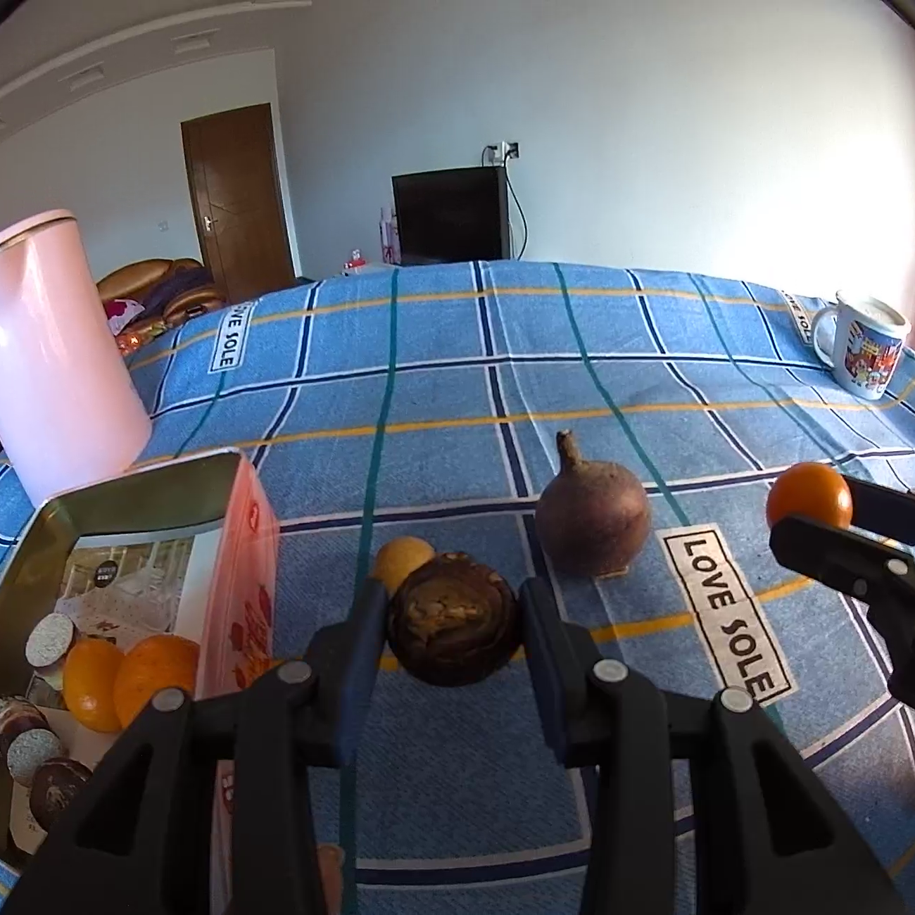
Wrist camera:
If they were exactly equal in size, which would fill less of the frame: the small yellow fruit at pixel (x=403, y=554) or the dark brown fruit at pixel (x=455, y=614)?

the small yellow fruit

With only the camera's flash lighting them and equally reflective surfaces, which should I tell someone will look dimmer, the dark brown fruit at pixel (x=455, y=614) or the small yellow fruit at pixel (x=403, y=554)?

the small yellow fruit

